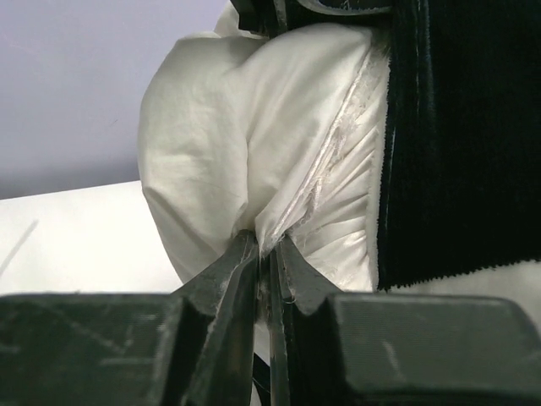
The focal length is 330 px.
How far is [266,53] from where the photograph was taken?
14.1 centimetres

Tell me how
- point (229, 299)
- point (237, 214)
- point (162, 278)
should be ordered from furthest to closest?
point (162, 278) → point (237, 214) → point (229, 299)

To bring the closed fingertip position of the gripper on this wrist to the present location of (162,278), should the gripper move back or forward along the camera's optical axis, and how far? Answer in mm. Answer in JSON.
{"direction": "forward", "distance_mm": 360}

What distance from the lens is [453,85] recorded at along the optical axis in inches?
5.87

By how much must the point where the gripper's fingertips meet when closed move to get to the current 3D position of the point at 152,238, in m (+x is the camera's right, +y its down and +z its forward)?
(-0.194, 0.036, 0.414)

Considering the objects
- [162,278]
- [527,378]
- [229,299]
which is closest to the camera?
[527,378]

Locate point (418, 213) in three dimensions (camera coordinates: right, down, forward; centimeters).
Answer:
(6.7, 0.3, 15.0)

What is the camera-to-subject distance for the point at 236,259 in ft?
0.37

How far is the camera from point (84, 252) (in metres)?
0.51

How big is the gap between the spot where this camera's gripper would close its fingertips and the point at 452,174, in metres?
0.09

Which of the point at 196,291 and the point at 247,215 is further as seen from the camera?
the point at 247,215

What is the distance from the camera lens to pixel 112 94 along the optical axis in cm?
61.1

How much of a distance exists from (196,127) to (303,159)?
0.05 meters

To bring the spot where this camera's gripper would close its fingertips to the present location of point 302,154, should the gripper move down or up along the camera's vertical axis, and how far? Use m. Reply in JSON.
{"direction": "up", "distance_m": 0.039}

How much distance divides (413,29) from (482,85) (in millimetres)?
39

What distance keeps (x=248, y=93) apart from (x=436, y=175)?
0.09 metres

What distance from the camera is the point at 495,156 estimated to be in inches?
5.81

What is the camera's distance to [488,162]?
148mm

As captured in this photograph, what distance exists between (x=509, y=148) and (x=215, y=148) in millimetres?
127

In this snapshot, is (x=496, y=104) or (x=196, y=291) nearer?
(x=196, y=291)

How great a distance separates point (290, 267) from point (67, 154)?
680 millimetres

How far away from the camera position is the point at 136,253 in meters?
0.53

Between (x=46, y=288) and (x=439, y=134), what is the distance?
50.4 cm

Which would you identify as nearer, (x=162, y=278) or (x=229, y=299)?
(x=229, y=299)

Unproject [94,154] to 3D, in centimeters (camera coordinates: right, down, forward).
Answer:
(-35.2, -10.5, 67.0)

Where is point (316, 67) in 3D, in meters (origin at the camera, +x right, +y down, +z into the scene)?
(0.020, -0.058, 0.139)

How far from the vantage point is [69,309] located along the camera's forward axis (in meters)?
0.04
